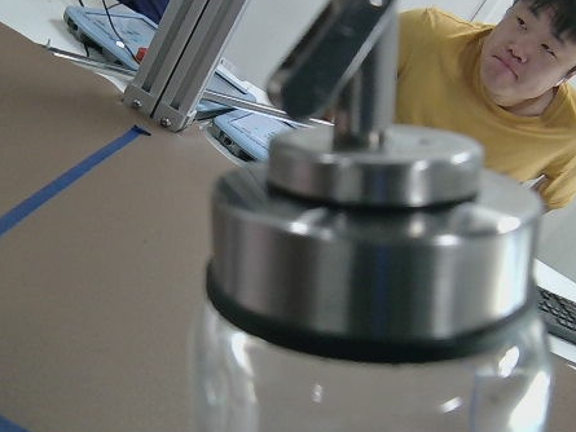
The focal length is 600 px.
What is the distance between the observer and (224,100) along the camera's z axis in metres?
0.936

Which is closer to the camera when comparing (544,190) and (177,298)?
(177,298)

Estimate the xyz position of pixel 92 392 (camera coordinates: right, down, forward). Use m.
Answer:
(-0.098, 0.089, 0.302)

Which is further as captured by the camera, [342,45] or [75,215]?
[75,215]

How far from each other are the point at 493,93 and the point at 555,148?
0.211 m

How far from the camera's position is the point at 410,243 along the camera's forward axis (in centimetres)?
14.6

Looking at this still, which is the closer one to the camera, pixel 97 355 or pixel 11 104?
pixel 97 355

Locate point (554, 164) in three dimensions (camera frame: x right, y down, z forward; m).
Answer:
(0.592, -0.114, 1.328)

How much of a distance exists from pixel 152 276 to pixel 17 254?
86 millimetres

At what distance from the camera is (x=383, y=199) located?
151 mm

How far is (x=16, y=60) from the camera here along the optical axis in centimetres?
55.3

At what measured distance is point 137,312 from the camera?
0.366 meters

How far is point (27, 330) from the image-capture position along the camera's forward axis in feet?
1.022

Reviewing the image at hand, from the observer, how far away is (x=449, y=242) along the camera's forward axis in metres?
0.151

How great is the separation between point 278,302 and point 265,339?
0.014m

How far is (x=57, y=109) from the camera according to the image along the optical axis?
1.700 feet

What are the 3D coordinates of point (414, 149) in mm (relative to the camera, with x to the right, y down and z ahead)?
(35, -18, 164)

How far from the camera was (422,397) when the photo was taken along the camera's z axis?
18.3cm

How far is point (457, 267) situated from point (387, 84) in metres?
0.052

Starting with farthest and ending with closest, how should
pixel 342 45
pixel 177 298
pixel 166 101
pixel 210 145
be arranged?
1. pixel 210 145
2. pixel 166 101
3. pixel 177 298
4. pixel 342 45

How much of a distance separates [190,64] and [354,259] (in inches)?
18.03

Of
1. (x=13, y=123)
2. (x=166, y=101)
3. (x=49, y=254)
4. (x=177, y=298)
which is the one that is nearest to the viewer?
(x=49, y=254)

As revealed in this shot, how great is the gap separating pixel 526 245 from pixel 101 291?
24.5 centimetres
